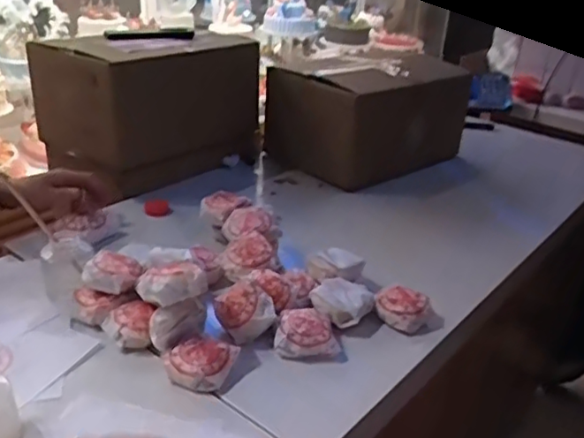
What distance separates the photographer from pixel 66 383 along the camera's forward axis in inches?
25.64

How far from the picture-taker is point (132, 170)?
1.061 meters

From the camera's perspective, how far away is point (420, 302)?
75.0 centimetres

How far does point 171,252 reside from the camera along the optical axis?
2.483 feet

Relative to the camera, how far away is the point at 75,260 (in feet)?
2.554

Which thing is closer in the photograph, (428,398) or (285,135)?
(428,398)

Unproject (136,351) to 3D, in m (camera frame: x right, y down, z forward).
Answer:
(-0.179, 0.152, 0.702)

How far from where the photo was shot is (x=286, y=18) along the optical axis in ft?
8.544

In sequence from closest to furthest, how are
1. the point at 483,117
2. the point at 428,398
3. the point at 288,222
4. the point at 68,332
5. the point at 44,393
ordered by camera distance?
the point at 44,393, the point at 68,332, the point at 428,398, the point at 288,222, the point at 483,117

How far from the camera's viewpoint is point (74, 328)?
0.726 meters

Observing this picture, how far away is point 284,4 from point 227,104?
164.9 centimetres

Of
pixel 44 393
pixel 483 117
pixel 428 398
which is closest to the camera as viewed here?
pixel 44 393

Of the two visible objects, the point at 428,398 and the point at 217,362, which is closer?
the point at 217,362

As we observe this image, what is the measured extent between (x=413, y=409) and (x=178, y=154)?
23.47 inches

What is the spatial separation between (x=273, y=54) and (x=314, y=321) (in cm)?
227.9

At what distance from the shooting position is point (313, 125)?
1.165 m

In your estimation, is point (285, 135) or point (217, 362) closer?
point (217, 362)

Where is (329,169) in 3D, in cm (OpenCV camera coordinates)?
(7.5, -10.0, 123.7)

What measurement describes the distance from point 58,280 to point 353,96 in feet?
1.806

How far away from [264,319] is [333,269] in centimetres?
13.0

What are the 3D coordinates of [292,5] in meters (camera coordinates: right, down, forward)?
(0.000, -0.929, 2.653)

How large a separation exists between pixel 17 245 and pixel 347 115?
0.575 m

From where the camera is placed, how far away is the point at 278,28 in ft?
8.890
